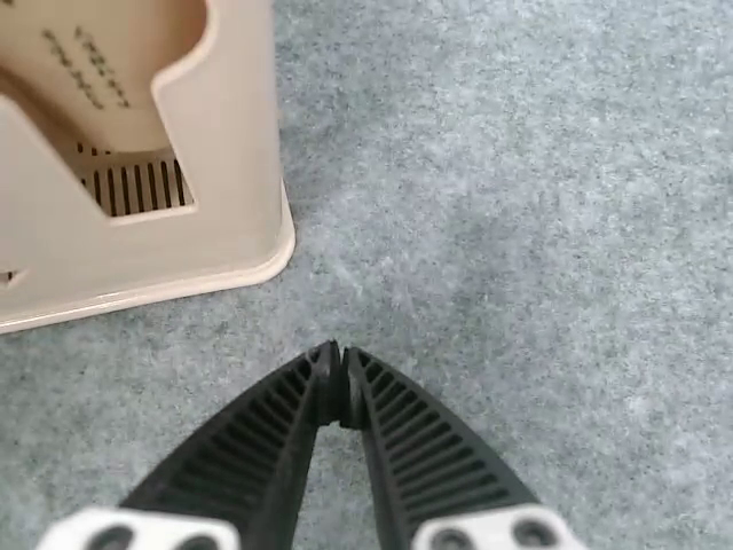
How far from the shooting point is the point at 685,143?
0.724 ft

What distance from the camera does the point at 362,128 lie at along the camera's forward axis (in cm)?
21.2

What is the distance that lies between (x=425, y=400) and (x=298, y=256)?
0.10 meters

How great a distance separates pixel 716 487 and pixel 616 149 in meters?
0.13

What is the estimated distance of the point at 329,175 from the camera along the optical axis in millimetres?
203

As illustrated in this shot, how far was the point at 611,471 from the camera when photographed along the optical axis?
17.0 cm

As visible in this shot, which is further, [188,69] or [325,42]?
[325,42]

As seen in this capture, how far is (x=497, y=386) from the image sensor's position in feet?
0.58

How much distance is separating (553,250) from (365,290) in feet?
0.24

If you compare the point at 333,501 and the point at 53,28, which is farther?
the point at 333,501

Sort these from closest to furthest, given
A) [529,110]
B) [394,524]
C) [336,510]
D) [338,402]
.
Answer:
[394,524]
[338,402]
[336,510]
[529,110]

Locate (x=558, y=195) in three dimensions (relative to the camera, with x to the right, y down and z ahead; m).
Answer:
(0.078, -0.029, 0.207)

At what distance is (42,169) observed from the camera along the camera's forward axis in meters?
0.11

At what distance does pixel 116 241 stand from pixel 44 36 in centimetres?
6.6

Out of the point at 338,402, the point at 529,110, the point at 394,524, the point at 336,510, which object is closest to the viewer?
the point at 394,524

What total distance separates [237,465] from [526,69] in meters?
0.21

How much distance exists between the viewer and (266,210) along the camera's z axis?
6.00 inches

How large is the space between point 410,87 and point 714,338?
5.98 inches

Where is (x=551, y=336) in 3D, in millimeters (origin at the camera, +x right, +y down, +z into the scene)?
(67, 24, 186)

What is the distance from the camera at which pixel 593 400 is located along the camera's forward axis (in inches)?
7.02

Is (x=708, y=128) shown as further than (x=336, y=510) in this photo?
Yes

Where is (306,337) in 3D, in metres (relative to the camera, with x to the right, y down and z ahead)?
(-0.019, 0.024, 0.179)

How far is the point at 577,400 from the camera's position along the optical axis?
178 mm
